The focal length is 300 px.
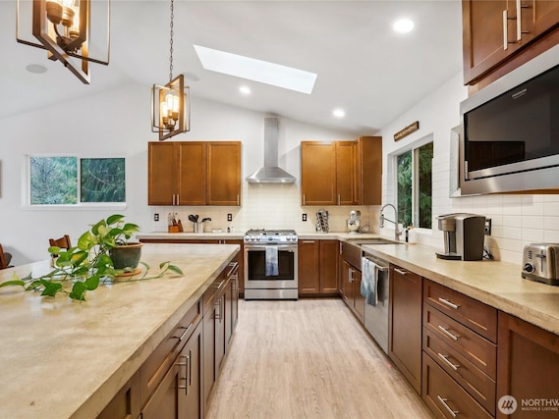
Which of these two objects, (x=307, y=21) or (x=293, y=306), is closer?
(x=307, y=21)

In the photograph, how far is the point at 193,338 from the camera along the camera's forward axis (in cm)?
132

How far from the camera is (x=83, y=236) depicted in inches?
49.1

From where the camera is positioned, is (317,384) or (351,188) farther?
(351,188)

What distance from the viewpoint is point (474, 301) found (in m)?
1.35

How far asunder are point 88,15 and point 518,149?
1872 mm

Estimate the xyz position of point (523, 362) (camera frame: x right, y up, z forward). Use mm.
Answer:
(873, -550, 1093)

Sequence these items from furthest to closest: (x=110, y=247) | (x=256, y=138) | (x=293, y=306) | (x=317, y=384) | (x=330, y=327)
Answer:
(x=256, y=138) → (x=293, y=306) → (x=330, y=327) → (x=317, y=384) → (x=110, y=247)

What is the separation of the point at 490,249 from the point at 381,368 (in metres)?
1.20

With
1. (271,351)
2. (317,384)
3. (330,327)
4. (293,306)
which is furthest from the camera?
(293,306)

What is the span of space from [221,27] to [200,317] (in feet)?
8.36

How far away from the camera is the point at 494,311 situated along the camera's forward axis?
122 centimetres

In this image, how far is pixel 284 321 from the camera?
334cm

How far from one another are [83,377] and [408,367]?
2.07m

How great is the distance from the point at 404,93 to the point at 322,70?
2.88 ft

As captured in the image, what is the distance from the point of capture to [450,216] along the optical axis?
2.13 metres

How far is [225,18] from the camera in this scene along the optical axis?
2576 mm

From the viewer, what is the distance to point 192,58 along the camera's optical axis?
11.3 ft

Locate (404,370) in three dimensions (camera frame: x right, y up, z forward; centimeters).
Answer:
(87, -112, 210)

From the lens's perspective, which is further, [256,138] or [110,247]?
[256,138]

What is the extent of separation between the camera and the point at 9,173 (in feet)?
15.7

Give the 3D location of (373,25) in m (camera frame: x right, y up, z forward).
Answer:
(0.69, 1.35, 2.21)

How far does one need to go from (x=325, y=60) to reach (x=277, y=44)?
0.47 m
